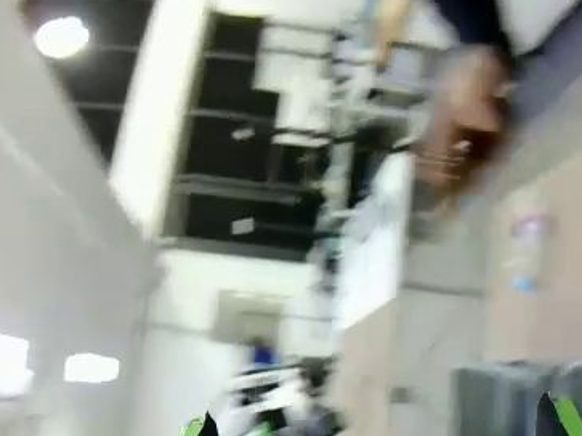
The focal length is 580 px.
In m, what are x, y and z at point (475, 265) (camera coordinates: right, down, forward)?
(0.918, 0.228, 2.805)

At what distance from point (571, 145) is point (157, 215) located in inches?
173.31

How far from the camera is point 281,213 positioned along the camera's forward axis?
252.32 inches

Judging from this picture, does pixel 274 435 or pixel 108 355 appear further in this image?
pixel 108 355

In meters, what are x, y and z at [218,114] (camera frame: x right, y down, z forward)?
(-0.806, -1.147, 6.372)

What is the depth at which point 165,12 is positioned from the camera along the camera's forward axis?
18.749 feet

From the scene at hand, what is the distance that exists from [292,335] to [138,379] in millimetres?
1725

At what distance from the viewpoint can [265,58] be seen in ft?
20.409

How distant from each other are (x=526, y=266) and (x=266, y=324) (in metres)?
5.466

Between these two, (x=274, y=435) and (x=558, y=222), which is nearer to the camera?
(x=274, y=435)

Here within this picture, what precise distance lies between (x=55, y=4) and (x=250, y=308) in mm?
3901

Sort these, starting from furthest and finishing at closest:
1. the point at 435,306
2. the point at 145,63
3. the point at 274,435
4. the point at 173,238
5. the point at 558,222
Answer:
the point at 173,238, the point at 145,63, the point at 435,306, the point at 558,222, the point at 274,435

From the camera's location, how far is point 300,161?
6391 millimetres

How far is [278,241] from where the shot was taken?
254.69 inches

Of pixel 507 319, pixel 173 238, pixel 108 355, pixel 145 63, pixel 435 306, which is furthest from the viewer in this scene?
pixel 173 238

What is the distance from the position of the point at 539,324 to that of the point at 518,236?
0.158 metres

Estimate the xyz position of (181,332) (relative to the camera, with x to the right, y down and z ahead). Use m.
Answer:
(-1.186, 1.206, 6.115)

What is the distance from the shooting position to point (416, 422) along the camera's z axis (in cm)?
260.1

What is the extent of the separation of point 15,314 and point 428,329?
2237mm

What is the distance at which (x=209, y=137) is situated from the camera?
250.79 inches

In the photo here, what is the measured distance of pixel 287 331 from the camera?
6.194 metres

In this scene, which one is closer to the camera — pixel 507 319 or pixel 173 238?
pixel 507 319

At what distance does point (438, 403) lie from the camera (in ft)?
8.529
